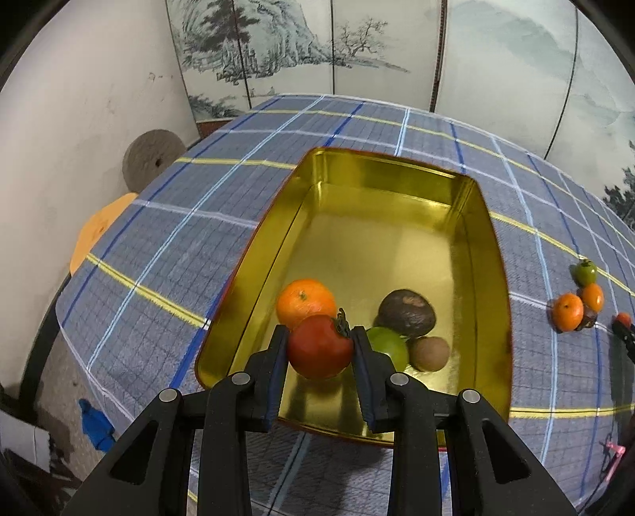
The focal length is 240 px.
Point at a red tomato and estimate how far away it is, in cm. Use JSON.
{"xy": [319, 346], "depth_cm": 9.8}
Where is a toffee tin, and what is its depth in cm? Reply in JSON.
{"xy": [397, 246], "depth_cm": 21.1}
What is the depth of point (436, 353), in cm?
13.5
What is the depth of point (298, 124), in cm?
38.3
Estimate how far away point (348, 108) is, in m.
0.43
